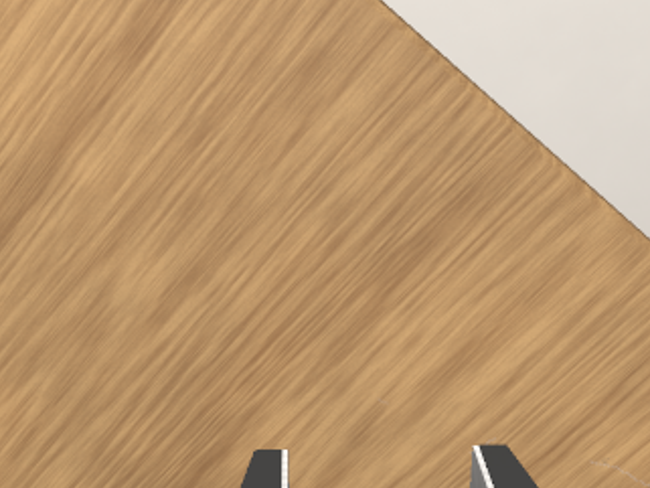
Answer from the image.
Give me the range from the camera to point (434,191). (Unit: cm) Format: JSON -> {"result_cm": 20}
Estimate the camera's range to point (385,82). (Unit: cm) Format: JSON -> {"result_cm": 19}
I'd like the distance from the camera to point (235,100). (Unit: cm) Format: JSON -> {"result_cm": 19}
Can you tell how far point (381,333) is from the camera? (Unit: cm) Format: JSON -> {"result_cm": 22}
